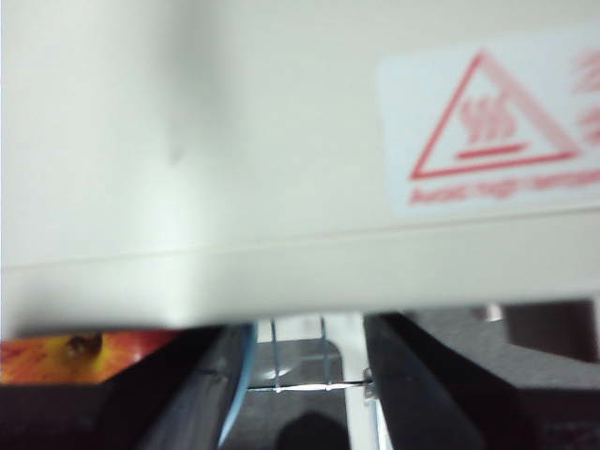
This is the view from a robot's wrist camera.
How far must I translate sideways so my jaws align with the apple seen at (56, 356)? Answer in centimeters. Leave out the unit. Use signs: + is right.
-7.9

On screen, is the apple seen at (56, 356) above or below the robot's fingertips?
below

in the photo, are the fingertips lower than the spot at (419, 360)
no

